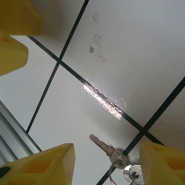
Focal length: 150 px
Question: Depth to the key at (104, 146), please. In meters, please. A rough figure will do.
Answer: approx. 0.13 meters

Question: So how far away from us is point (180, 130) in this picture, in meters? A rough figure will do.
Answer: approx. 0.10 meters

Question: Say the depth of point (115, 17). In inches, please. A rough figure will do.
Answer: approx. 5 inches

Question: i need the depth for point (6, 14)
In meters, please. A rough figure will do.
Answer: approx. 0.13 meters

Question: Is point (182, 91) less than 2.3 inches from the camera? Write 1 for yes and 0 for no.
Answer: 0

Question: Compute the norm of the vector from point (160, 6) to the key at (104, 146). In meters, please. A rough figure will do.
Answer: approx. 0.11 meters

